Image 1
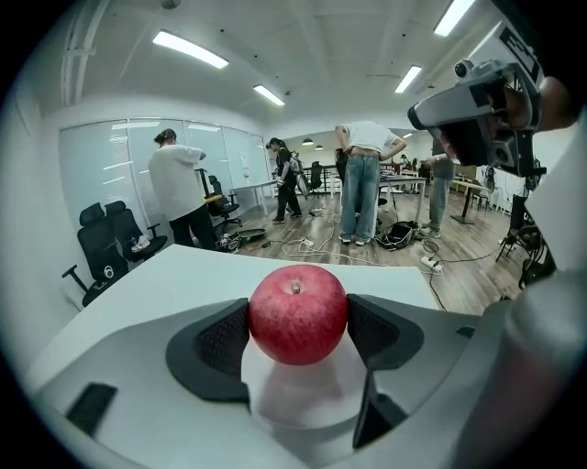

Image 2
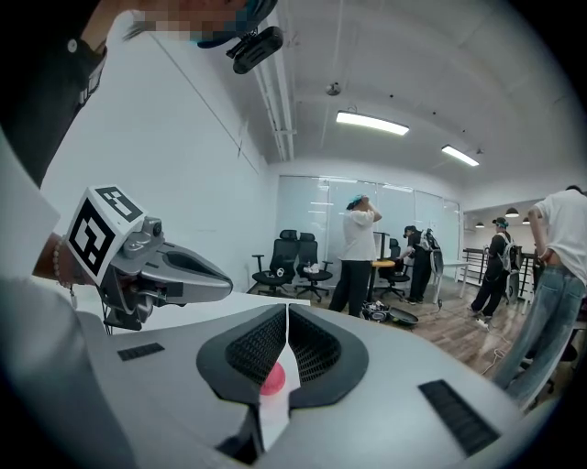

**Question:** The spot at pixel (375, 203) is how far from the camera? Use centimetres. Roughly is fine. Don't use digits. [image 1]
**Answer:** one hundred forty-four centimetres

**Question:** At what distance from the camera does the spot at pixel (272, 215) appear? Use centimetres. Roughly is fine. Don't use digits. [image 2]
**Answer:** two hundred sixty-five centimetres

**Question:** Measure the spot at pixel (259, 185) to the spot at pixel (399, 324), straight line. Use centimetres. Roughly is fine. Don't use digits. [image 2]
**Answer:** two hundred ninety-six centimetres

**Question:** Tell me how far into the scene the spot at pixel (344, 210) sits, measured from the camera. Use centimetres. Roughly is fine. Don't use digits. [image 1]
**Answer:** one hundred fifty-two centimetres

